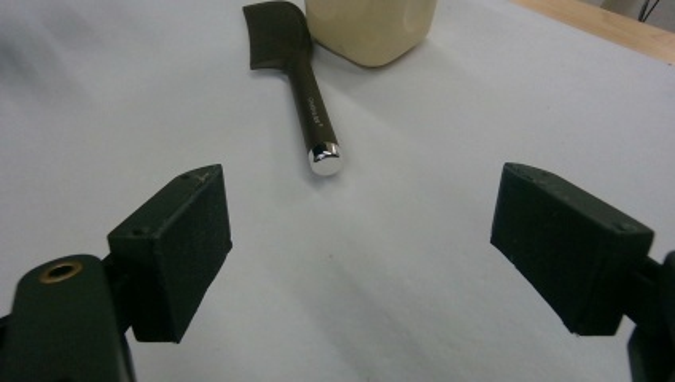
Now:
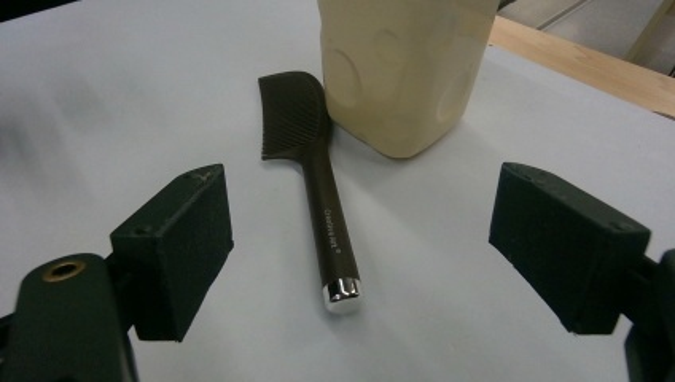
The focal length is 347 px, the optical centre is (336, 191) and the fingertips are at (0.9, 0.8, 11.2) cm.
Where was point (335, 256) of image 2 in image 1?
[317, 129]
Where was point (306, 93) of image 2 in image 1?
[288, 16]
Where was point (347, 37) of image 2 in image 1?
out of view
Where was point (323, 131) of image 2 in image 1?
[305, 46]
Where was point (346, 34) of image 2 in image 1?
out of view
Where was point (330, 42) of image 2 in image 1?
out of view
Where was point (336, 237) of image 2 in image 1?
[319, 116]
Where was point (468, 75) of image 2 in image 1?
out of view
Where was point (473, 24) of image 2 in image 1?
out of view
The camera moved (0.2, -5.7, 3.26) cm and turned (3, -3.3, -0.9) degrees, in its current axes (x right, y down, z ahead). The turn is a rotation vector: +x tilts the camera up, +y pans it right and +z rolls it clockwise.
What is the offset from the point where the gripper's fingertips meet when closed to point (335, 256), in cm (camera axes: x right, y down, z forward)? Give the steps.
In image 1: (317, 129)
Lens distortion: small
With the camera's turn undone = (317, 129) rotated by (-3, 3.3, 0.9) degrees = (338, 148)
Disparity in y = 148 - 256 = -108 px
Pixels from centre = 148 - 191 = -43 px
Depth = (focal length * move down - pixels from centre * move ahead) / disparity = (347 * (-5.7) - (-43) * 3.26) / (-108) = (-1977.9 - (-140.18)) / (-108) = -1837.72 / (-108) = 17.0 cm
Right of the camera = (x - centre x) * depth / focal length = (335 - 336) * 17.0 / 347 = 0.0 cm
Down from the camera = (y - centre y) * depth / focal length = (256 - 191) * 17.0 / 347 = 3.2 cm
From the fingertips = (right, down, depth) - fingertips = (0.0, 3.2, 17.0) - (0.9, 0.8, 11.2) = (-0.9, 2.4, 5.8) cm
Would closing now pinch that exact spot? no
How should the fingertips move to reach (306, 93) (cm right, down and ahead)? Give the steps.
In image 1: (288, 16)
Lens distortion: small
With the camera's turn undone = (288, 16) rotated by (-3, 3.3, 0.9) degrees = (312, 39)
Disparity in y = 39 - 93 = -54 px
Pixels from centre = 39 - 191 = -152 px
Depth = (focal length * move down - pixels from centre * move ahead) / disparity = (347 * (-5.7) - (-152) * 3.26) / (-54) = (-1977.9 - (-495.52)) / (-54) = -1482.38 / (-54) = 27.5 cm
Right of the camera = (x - centre x) * depth / focal length = (306 - 336) * 27.5 / 347 = -2.4 cm
Down from the camera = (y - centre y) * depth / focal length = (93 - 191) * 27.5 / 347 = -7.8 cm
From the fingertips = (right, down, depth) - fingertips = (-2.4, -7.8, 27.5) - (0.9, 0.8, 11.2) = (-3.3, -8.6, 16.3) cm
Would closing now pinch that exact spot? no
